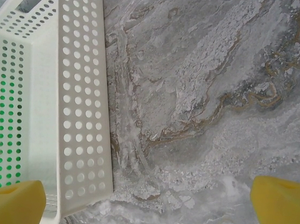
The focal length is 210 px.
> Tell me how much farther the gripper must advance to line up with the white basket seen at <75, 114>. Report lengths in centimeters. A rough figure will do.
15cm
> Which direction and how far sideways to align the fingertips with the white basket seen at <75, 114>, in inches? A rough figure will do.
left by 3in
